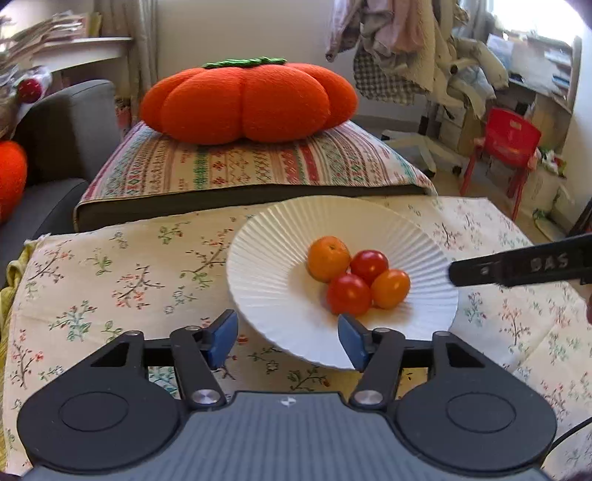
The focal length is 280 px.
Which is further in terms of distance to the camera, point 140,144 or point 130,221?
point 140,144

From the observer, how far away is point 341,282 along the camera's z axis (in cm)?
22.3

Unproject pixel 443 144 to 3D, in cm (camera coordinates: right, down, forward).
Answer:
(121.6, -85.1, 179.2)

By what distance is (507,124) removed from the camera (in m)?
0.859

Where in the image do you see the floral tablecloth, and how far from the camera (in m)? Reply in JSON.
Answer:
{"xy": [111, 281], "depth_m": 0.241}

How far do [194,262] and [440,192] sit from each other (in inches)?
48.68

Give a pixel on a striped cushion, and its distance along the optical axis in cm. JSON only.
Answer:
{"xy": [259, 167], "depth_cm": 35.0}

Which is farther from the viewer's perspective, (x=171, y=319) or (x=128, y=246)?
(x=128, y=246)

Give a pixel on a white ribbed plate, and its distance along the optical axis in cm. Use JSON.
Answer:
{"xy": [266, 266], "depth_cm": 24.9}

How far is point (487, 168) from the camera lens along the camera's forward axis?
4.556 feet

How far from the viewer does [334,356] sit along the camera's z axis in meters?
0.174

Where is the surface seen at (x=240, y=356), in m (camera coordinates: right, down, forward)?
(-0.037, 0.081, 0.204)

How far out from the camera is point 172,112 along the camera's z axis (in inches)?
12.22

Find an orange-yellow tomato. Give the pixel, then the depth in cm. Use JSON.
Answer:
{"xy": [390, 289], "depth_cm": 21.8}

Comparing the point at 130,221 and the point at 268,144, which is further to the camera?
the point at 268,144

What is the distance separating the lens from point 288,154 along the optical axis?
1.216 feet

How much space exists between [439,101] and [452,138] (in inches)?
37.44

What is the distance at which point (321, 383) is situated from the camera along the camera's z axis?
0.625 feet

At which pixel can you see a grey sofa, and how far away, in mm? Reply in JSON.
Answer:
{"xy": [67, 130], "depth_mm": 328}

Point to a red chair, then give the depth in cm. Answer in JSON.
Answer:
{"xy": [507, 144], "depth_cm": 90.8}

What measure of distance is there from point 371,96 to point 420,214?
1038 millimetres

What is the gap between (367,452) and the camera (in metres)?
0.040

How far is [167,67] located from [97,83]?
142.5 cm
